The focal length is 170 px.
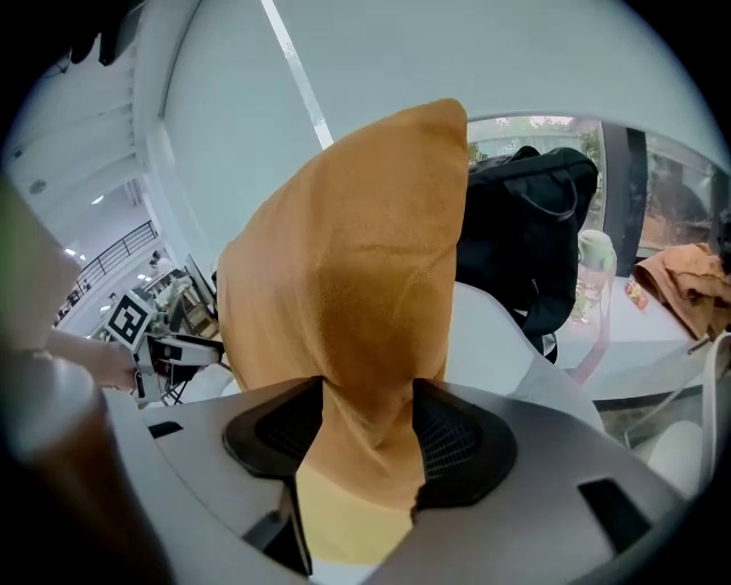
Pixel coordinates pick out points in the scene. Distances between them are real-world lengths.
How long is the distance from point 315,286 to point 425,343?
6.9cm

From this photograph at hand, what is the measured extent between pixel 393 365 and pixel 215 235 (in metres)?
1.803

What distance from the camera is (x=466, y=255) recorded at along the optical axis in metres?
0.270

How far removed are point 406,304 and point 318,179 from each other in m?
0.089

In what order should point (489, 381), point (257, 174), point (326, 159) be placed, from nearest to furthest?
point (326, 159) < point (489, 381) < point (257, 174)

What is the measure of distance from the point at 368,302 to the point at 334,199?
6.0 centimetres

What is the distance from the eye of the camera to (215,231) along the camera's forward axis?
112.0 cm

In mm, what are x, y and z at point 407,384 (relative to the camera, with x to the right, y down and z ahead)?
(25, 51, 95)

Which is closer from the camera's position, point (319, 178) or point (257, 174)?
point (319, 178)

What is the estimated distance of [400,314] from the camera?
0.286 ft

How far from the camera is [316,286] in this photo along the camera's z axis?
0.091 metres

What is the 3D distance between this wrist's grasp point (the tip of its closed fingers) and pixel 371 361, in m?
0.024

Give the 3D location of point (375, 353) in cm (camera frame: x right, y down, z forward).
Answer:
(0.6, 3.1, 9.2)

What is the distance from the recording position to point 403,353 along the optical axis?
0.092m

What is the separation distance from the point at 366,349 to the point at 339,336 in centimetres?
1.6

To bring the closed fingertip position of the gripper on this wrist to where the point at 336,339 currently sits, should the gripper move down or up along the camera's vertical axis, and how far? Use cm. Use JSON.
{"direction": "up", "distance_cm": 3.0}

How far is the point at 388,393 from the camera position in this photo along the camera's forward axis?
95 millimetres

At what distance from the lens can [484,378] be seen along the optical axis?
190mm

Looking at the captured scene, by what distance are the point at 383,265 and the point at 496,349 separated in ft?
0.682

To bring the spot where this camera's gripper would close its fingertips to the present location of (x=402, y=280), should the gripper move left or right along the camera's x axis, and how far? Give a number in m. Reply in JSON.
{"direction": "right", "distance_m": 0.025}

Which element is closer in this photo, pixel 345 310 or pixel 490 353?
pixel 345 310

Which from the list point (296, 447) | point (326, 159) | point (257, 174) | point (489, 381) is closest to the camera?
point (296, 447)

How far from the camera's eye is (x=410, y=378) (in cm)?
9.5

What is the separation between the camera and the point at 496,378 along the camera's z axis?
0.183 meters

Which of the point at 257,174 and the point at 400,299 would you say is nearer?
the point at 400,299

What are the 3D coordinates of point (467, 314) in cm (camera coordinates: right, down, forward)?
(13.5, 2.2, 20.8)

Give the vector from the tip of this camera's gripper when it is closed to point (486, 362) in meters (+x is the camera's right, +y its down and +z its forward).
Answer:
(0.165, 0.031, 0.085)
